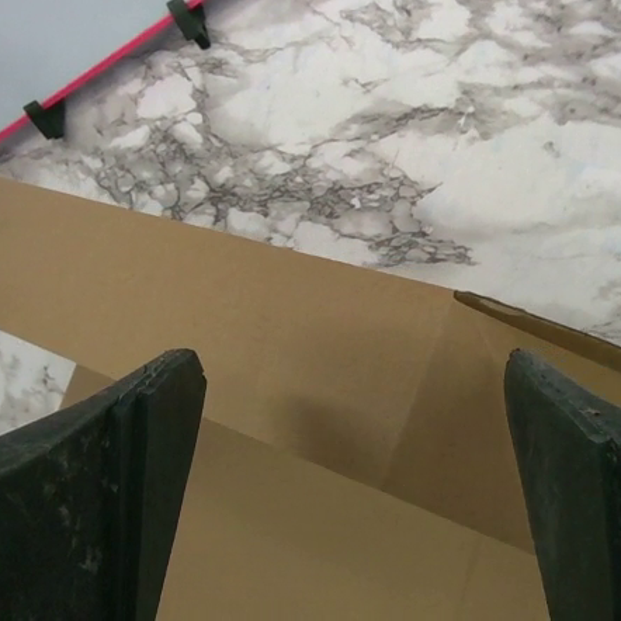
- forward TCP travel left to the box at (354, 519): 4.4 cm
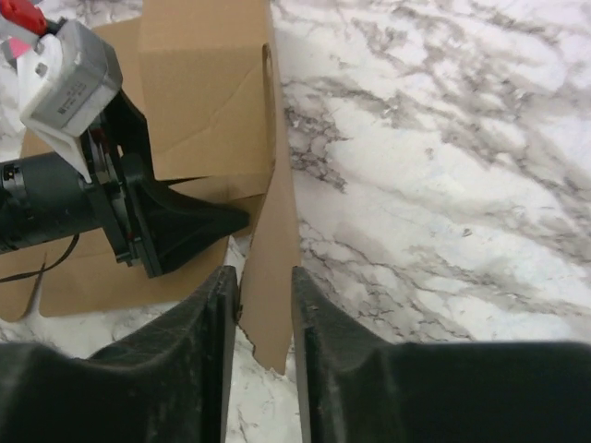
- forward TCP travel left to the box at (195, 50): 9.5 cm
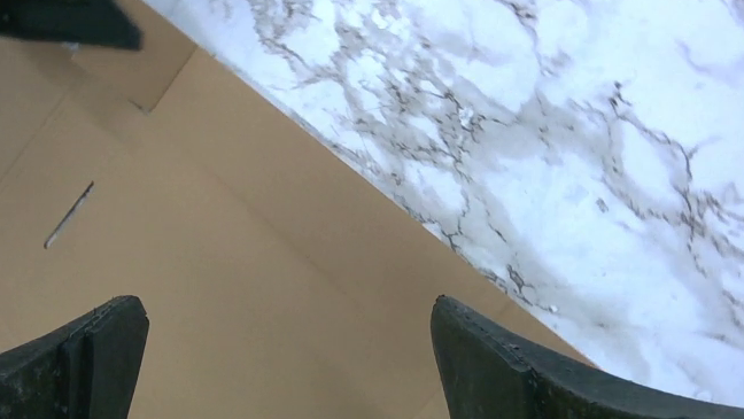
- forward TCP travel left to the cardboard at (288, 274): 10.2 cm
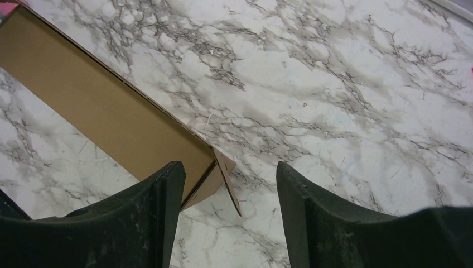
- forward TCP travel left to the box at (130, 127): 6.3 cm
